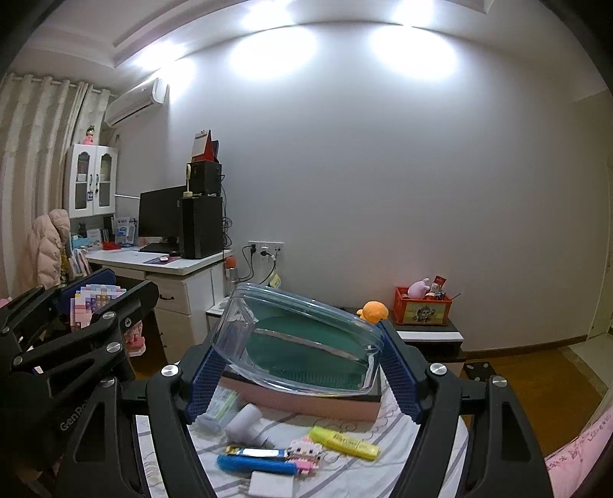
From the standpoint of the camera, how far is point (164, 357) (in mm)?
1400

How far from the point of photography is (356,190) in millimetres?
1338

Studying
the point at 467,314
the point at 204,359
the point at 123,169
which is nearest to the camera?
the point at 204,359

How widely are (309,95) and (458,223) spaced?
1.264 metres

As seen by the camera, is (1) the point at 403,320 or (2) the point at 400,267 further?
(2) the point at 400,267

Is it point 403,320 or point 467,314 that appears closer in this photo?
point 403,320

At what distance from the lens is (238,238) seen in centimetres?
156.3

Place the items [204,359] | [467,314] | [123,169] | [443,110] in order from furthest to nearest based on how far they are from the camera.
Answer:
[123,169]
[467,314]
[443,110]
[204,359]

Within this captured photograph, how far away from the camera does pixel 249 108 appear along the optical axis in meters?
1.354

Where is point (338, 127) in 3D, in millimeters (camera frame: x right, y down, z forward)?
(228, -834, 1275)

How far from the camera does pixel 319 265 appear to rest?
1480mm

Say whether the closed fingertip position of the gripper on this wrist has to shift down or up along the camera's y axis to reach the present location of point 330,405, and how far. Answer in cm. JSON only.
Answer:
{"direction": "down", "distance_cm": 17.3}

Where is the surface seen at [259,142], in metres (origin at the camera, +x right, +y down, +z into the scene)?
(-0.275, -0.788, 1.394)

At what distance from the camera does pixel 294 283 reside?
1.540 metres

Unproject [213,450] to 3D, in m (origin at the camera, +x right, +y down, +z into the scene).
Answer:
(-0.120, 0.255, 0.228)

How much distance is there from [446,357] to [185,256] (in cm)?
159.3

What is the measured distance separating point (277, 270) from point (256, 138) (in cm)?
89.3

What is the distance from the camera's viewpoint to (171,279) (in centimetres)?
109.5

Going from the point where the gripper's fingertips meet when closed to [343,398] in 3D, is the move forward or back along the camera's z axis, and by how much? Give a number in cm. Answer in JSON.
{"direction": "forward", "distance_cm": 16.7}

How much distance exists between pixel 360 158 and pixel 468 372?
63.17 inches

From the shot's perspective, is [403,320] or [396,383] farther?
[403,320]

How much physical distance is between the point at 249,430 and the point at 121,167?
2.560 metres

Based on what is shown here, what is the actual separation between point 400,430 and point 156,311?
1360 mm

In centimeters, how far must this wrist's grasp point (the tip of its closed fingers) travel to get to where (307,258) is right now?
136.0

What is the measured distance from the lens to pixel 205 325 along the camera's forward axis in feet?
4.172

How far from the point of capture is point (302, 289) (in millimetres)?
1537

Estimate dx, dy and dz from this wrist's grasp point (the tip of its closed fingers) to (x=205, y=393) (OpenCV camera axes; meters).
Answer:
(-0.037, 0.012, -0.056)
